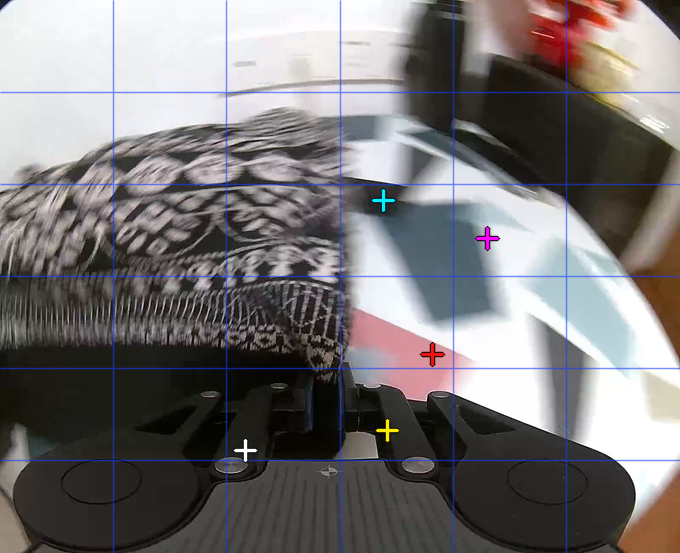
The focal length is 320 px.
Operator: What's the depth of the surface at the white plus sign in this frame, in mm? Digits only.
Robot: 60
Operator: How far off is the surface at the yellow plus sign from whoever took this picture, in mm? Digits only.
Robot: 70
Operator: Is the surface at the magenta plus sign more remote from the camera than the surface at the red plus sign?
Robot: yes
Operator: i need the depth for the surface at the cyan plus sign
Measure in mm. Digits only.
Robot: 290
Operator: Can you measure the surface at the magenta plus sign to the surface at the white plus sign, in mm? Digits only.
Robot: 261
